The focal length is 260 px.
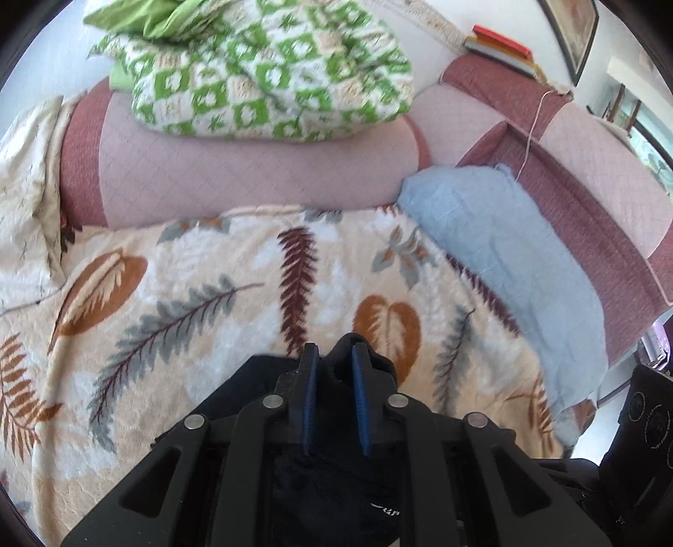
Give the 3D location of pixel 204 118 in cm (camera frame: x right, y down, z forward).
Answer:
(-16.1, -20.2, 24.0)

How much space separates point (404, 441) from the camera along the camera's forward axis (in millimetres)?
60

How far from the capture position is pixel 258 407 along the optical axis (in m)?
0.071

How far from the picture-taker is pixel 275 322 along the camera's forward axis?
0.280 meters

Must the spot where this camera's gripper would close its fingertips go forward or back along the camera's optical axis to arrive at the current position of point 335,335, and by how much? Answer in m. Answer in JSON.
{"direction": "forward", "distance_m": 0.164}

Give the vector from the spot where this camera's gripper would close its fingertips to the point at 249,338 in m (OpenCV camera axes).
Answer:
(-0.089, 0.024, 0.125)

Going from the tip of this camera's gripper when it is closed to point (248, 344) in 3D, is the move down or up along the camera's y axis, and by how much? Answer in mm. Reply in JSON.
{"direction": "down", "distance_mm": 29}

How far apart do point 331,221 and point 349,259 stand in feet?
0.319

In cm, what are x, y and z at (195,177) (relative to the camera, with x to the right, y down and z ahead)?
(-20.2, -15.2, 31.2)

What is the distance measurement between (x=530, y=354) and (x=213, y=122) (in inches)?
21.67

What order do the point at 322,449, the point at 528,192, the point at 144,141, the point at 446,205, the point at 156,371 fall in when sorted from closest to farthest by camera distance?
1. the point at 322,449
2. the point at 156,371
3. the point at 144,141
4. the point at 446,205
5. the point at 528,192

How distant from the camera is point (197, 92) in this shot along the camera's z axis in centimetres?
21.1

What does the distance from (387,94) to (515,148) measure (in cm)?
56.4

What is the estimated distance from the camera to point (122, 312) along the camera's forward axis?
21.2 centimetres

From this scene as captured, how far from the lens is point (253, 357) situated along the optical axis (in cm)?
22.9

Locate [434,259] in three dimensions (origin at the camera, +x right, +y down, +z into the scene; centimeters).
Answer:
(18.3, -4.3, 45.3)

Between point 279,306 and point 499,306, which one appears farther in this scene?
point 499,306

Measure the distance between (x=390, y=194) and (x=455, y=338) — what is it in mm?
342

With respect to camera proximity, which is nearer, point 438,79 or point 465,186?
point 465,186

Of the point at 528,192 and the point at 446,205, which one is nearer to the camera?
the point at 446,205

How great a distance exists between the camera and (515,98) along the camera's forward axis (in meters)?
0.455

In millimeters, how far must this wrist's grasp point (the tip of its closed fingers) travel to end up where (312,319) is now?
170

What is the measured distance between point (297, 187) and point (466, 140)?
508mm

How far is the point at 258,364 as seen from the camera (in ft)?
0.729

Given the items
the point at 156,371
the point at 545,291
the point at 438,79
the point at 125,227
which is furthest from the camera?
the point at 438,79

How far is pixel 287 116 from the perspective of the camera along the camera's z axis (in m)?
0.296

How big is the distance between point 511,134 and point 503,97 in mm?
119
